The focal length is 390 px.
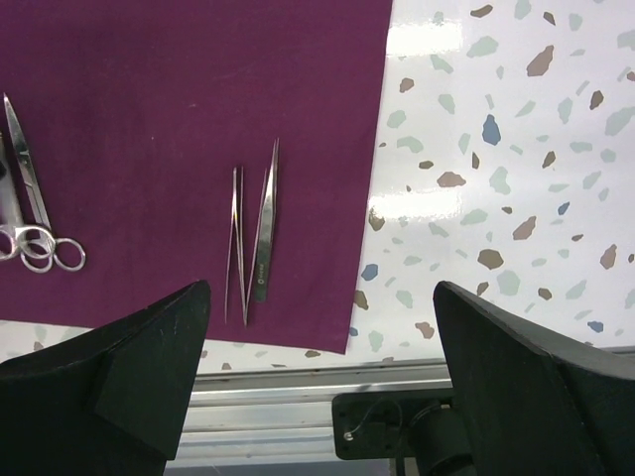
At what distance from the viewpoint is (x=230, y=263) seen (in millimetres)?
313

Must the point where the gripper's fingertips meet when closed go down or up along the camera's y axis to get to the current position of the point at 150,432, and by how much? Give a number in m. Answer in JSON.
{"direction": "down", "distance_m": 0.030}

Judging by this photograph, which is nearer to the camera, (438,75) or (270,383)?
(438,75)

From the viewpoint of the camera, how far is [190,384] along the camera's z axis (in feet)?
0.415

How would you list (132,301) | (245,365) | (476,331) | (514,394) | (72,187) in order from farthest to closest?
1. (245,365)
2. (132,301)
3. (72,187)
4. (476,331)
5. (514,394)

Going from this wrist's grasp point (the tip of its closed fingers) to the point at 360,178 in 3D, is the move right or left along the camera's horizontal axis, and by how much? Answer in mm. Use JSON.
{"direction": "right", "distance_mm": 27}

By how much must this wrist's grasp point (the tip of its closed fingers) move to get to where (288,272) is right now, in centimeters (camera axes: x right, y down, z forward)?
(-2.9, 0.5, 16.5)

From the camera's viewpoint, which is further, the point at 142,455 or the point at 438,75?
the point at 438,75

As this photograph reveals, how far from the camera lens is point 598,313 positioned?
0.325 m

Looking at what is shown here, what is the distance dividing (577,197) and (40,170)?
406 mm

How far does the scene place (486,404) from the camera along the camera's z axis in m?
0.102

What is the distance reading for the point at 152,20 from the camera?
10.09 inches

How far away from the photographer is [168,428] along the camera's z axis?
109 mm

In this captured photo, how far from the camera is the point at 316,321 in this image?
0.329 metres

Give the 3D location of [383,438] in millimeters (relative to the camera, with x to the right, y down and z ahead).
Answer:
(54, 181, 361)

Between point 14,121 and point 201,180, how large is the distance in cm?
13.9

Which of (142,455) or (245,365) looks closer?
(142,455)

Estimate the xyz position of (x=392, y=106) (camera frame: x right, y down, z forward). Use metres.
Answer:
(0.047, -0.097, 0.273)

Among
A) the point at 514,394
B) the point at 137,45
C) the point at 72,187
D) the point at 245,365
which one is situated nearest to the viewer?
the point at 514,394

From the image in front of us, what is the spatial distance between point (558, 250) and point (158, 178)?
1.033 feet

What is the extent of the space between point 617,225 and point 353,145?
214mm

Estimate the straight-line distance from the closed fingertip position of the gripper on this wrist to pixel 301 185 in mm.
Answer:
156

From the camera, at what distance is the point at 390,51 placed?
10.30 inches

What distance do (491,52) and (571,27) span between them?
53 millimetres

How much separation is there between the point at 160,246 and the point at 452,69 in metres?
0.254

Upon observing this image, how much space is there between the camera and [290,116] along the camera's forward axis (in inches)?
10.86

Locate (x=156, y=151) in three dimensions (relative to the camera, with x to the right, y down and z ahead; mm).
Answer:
(-124, -68, 285)
